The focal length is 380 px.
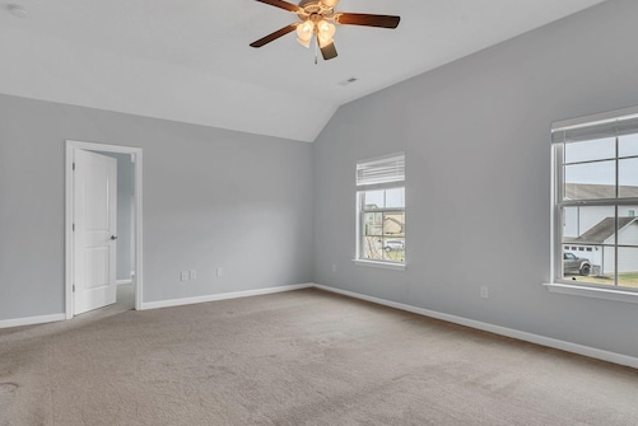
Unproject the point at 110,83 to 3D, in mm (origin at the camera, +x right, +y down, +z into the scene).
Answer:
(-2451, -1520, 4382)

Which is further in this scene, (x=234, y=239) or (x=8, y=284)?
(x=234, y=239)

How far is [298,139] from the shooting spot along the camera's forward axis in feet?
21.1

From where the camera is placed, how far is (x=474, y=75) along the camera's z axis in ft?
14.0

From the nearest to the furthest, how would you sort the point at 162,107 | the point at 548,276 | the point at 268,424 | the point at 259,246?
the point at 268,424 < the point at 548,276 < the point at 162,107 < the point at 259,246

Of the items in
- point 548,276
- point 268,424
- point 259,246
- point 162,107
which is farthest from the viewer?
point 259,246

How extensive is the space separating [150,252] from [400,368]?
11.5 feet

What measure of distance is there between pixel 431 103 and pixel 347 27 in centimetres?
159

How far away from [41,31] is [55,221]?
2.03 meters

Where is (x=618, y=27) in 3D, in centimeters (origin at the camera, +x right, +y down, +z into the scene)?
(244, -152, 328)

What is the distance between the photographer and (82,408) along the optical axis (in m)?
2.33

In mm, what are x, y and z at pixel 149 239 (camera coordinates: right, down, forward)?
(-2251, 354, 4964)

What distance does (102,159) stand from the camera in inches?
194

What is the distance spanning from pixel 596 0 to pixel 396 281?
11.4ft

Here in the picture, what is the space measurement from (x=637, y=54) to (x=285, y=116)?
4.10 meters

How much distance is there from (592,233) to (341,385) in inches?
103

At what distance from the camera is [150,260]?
497 cm

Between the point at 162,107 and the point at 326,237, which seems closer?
the point at 162,107

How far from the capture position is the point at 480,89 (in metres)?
4.22

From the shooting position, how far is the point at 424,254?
4781 millimetres

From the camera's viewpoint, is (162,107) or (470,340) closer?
(470,340)

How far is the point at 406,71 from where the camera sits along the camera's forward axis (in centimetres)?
475

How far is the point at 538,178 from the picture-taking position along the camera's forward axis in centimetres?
379
